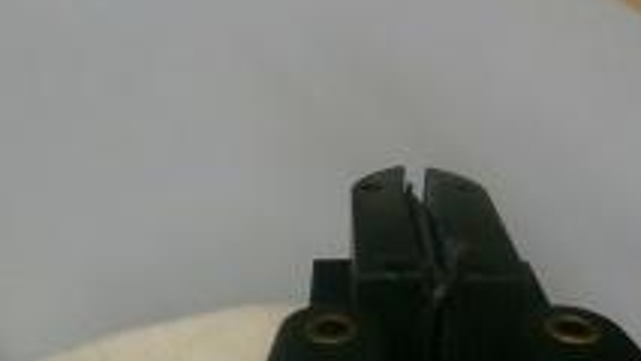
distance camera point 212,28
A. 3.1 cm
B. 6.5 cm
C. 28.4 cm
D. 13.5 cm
C. 28.4 cm
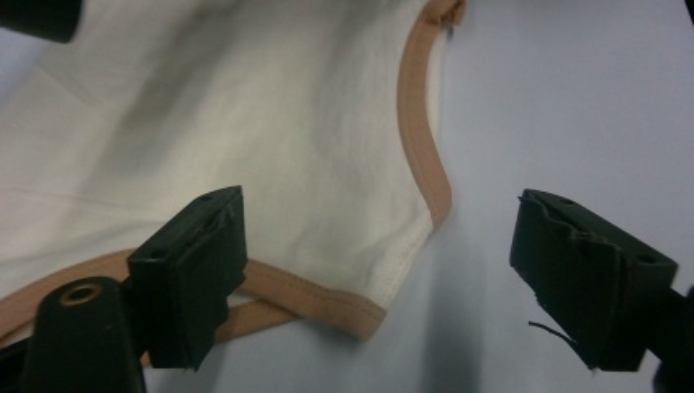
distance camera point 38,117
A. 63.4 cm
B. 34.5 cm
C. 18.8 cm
C. 18.8 cm
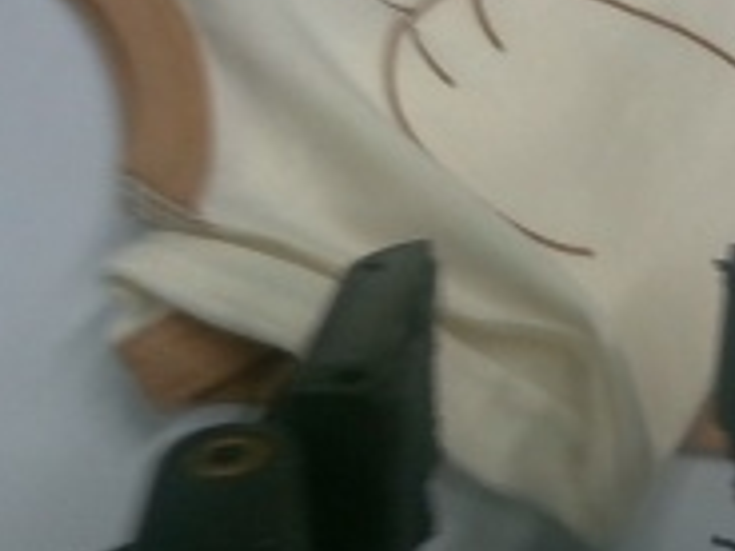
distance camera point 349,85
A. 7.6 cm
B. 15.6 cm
B. 15.6 cm
